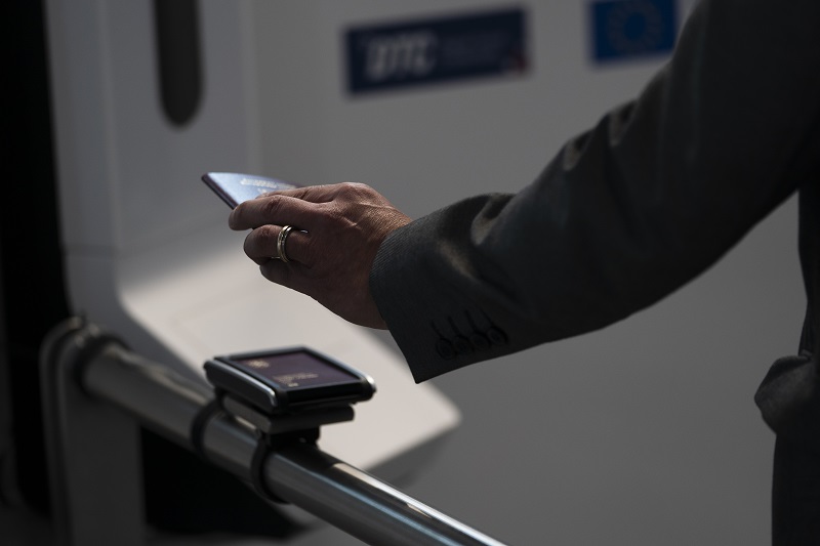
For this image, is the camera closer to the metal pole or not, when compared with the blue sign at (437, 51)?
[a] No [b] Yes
b
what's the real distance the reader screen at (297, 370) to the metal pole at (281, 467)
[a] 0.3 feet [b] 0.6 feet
a
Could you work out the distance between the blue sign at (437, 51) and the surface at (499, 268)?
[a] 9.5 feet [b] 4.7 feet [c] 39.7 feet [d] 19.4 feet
b
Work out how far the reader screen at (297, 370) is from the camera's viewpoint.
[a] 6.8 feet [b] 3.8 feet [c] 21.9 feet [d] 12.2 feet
b
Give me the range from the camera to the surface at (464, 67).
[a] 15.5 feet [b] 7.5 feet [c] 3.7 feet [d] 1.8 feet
b
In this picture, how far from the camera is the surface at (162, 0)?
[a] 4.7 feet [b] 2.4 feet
a
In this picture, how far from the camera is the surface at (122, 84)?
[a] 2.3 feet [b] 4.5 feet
b
